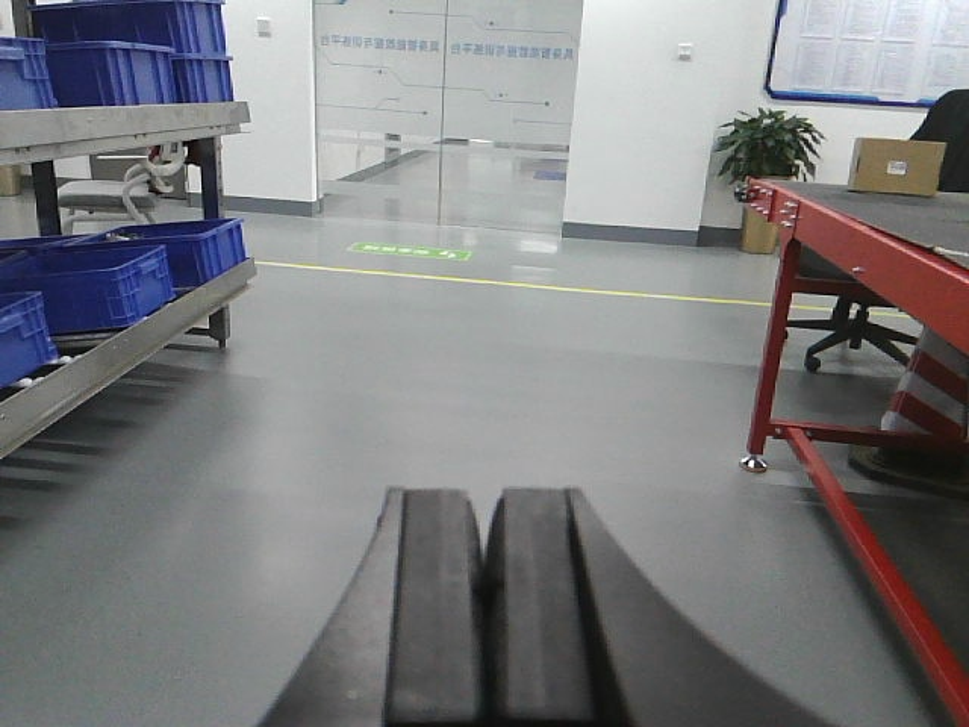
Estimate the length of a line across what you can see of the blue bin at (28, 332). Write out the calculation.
Actual span ~ 17.5 cm
Opposite edges: (28, 293), (28, 373)
Span in the image = 373 - 293 = 80 px
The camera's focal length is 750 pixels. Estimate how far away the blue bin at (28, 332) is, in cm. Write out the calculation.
Distance = focal length * actual span / span in the image = 750 * 17.5 / 80 = 164.1 cm
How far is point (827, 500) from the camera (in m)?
1.714
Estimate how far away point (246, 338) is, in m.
2.879
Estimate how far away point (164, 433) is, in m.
2.113
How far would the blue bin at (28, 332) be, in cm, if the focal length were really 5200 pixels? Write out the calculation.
Distance = focal length * actual span / span in the image = 5200 * 17.5 / 80 = 1137.5 cm
